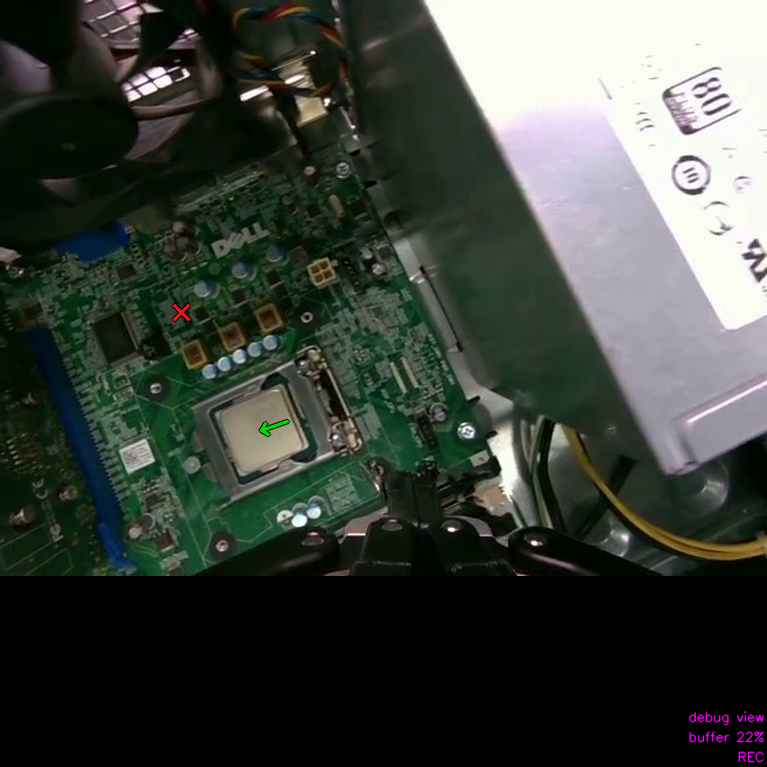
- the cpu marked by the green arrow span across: 3 cm
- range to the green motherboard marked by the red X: 22 cm
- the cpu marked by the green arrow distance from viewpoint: 21 cm
